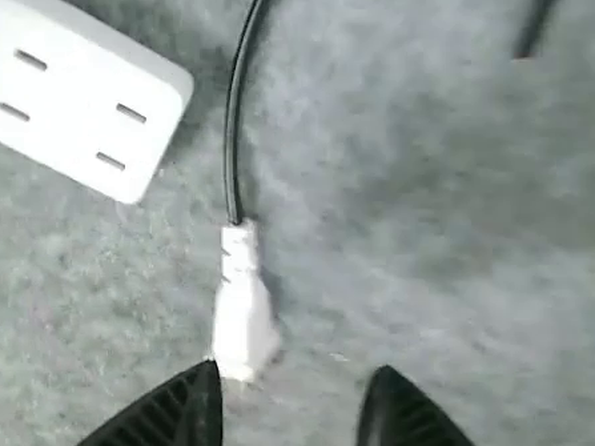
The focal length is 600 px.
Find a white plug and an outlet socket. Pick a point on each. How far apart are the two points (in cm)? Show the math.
White plug: pixel (242, 306), depth ≈ 15.8 cm
Outlet socket: pixel (53, 84), depth ≈ 11.6 cm
Difference across the image ≈ 5.6 cm
Depth difference = 15.8 - 11.6 = 4.2 cm
Total distance = √(difference across the image² + depth difference²) = √(5.6² + 4.2²) = 7.0 cm
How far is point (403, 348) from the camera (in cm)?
17.2
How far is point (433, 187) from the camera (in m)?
0.145
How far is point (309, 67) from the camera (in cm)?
13.2
